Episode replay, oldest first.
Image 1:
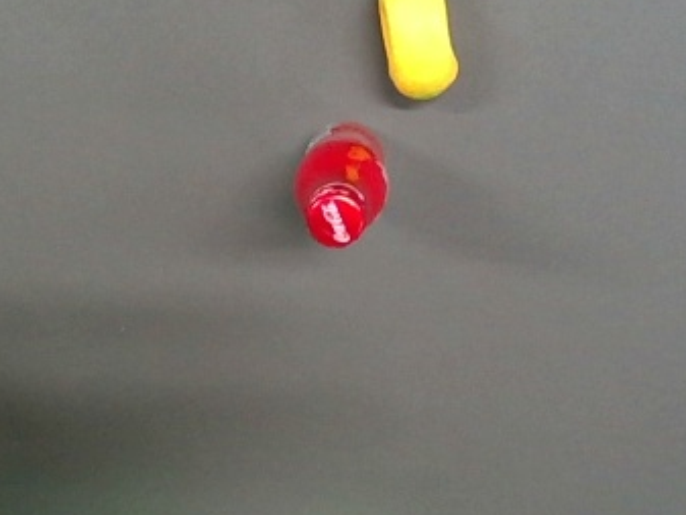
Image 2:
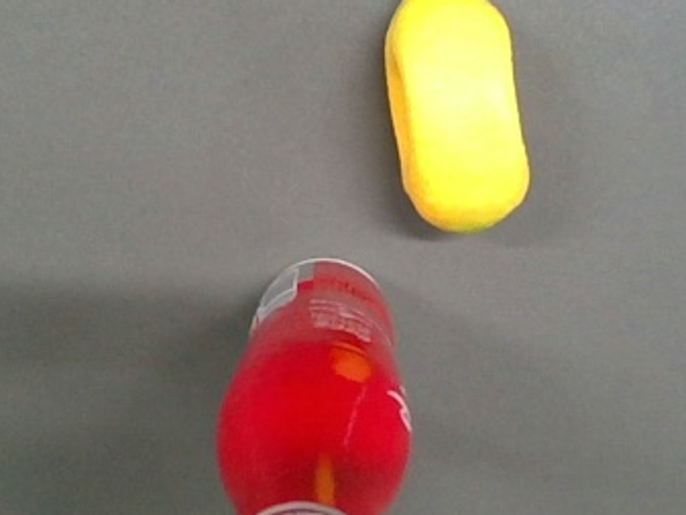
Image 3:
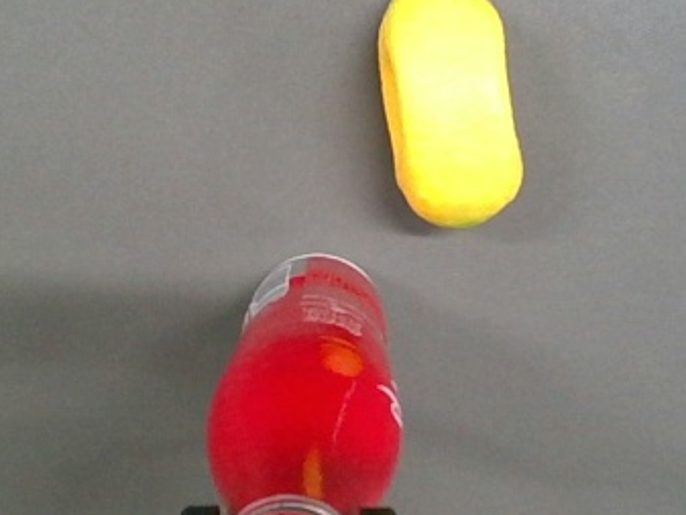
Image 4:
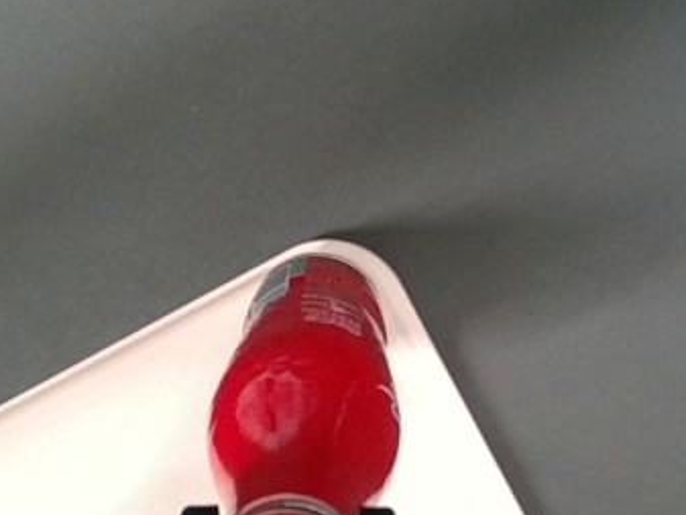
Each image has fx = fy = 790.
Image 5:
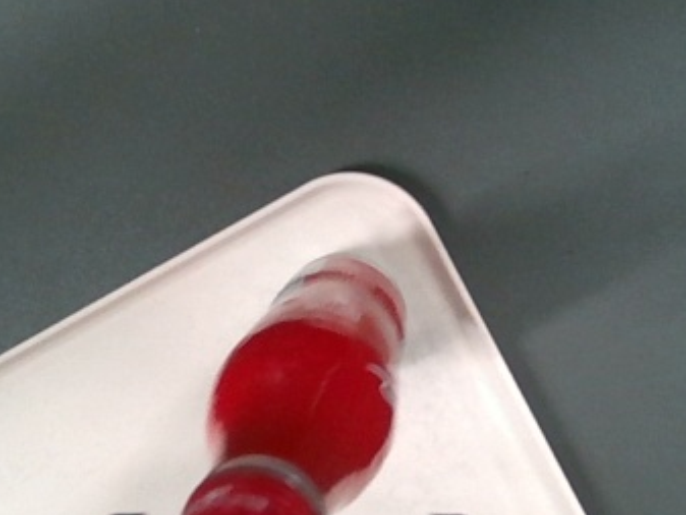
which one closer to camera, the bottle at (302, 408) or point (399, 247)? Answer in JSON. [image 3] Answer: {"estimate": "bottle at (302, 408)"}
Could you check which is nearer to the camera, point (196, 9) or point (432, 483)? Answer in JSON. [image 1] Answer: {"estimate": "point (196, 9)"}
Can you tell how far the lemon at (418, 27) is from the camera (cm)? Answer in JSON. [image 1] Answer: {"estimate_cm": 47}
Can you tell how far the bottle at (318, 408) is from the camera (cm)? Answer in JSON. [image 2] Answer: {"estimate_cm": 18}
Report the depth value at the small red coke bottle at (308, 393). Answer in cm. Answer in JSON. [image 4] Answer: {"estimate_cm": 18}
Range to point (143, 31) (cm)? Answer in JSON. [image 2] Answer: {"estimate_cm": 29}
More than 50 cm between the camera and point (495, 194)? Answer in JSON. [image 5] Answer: {"estimate": false}
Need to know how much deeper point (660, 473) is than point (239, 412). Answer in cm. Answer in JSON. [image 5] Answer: {"estimate_cm": 14}
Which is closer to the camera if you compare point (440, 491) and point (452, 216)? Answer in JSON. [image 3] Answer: {"estimate": "point (452, 216)"}
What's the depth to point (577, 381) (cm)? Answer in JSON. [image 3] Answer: {"estimate_cm": 32}
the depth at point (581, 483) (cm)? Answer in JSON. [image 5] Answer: {"estimate_cm": 32}
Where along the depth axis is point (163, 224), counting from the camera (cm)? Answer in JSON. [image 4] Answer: {"estimate_cm": 34}
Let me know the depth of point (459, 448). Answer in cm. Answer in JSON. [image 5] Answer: {"estimate_cm": 32}
